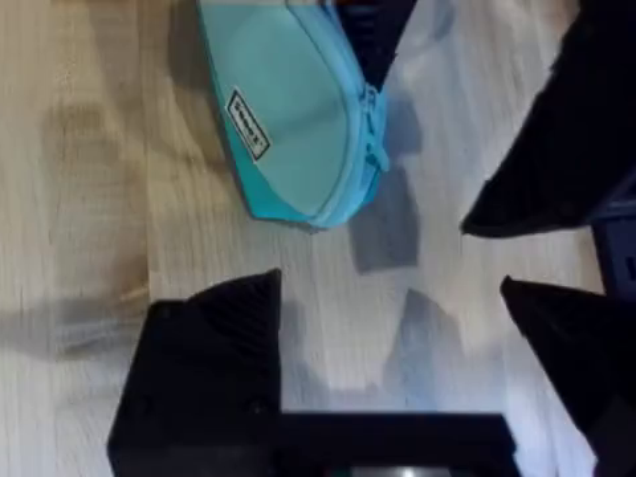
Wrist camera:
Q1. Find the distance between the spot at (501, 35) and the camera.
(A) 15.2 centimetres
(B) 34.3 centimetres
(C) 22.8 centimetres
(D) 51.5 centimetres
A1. (B)

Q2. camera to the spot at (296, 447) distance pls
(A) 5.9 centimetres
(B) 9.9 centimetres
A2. (B)

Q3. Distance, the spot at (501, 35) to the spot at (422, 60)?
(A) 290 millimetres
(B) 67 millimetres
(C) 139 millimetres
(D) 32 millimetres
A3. (B)

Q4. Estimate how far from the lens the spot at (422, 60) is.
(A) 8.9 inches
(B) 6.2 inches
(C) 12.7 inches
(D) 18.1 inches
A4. (C)

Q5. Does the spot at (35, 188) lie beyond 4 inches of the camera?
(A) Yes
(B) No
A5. (A)

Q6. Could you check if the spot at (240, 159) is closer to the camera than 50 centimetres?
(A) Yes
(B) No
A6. (A)

